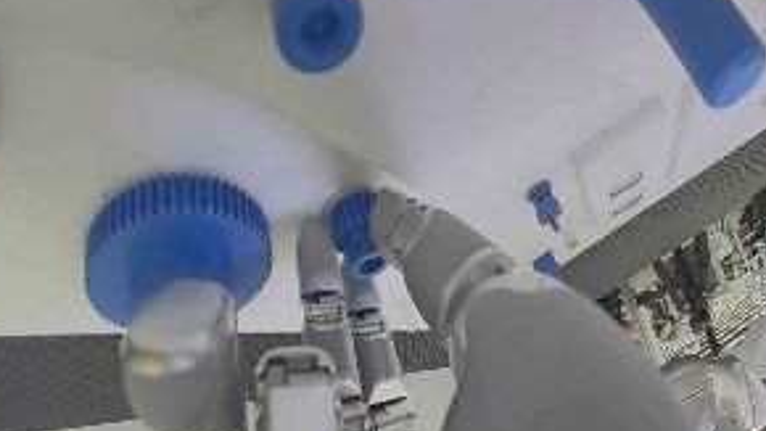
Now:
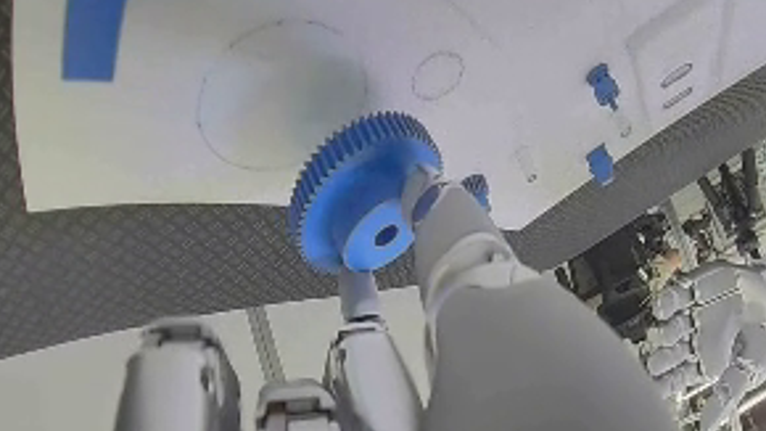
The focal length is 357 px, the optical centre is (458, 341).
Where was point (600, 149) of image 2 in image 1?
[546, 256]
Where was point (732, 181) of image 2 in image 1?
[685, 257]
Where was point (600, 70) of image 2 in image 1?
[542, 187]
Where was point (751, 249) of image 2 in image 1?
[706, 328]
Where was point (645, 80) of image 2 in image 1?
[593, 193]
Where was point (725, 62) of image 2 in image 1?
[678, 165]
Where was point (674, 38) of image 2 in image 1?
[623, 151]
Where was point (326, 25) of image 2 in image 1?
[203, 174]
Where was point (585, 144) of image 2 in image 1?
[528, 254]
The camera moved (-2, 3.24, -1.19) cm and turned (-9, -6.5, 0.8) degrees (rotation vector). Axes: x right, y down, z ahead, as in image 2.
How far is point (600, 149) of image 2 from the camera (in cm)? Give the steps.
In image 1: (546, 256)
Lens distortion: too large to triangulate
Depth by eye ~ 27.1 cm
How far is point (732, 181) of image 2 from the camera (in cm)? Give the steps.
In image 1: (685, 257)
Lens distortion: too large to triangulate
Depth by eye ~ 64.5 cm
